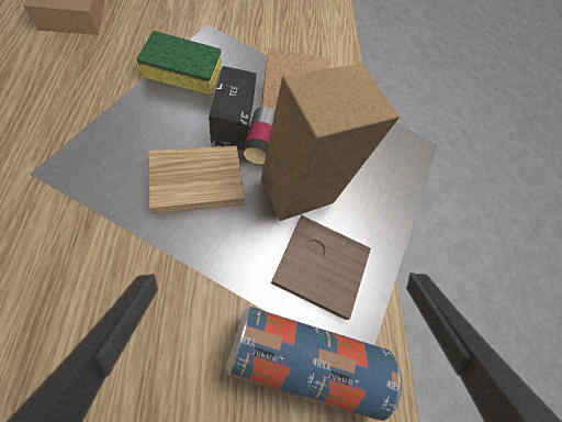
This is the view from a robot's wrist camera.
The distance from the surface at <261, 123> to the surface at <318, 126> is 0.151 metres.
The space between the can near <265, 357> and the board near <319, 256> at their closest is 0.021 metres.
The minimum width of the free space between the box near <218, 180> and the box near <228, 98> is 0.008 metres.
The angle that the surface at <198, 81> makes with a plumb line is 2°.
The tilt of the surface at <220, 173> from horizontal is 0°.
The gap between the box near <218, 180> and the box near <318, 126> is 0.024 metres.
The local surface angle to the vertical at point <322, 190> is 0°.
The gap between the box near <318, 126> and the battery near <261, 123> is 0.012 metres.
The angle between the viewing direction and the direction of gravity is 27°.
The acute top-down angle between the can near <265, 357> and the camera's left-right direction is 16°.
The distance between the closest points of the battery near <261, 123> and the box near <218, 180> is 0.005 metres.
